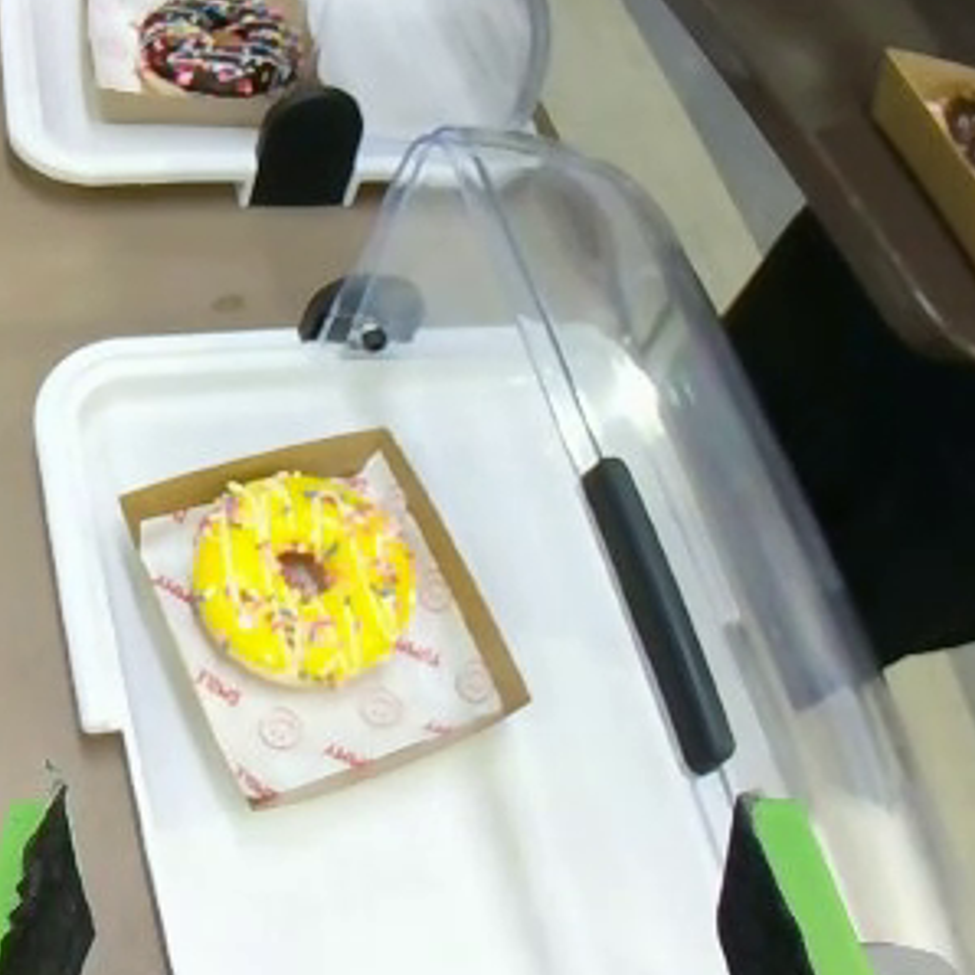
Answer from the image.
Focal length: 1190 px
[request] Sliding the boxed chocolate donut at (197, 27) straight sideways out of the frame, which way is the shorter trip, left or right?
[reply] left
[request] If you scatter-plot the objects' pixel coordinates on matplotlib's default y-up axes without inverting them, which of the boxed chocolate donut at (197, 27) or the yellow donut at (299, 561) is plotted lower?
[reply] the boxed chocolate donut
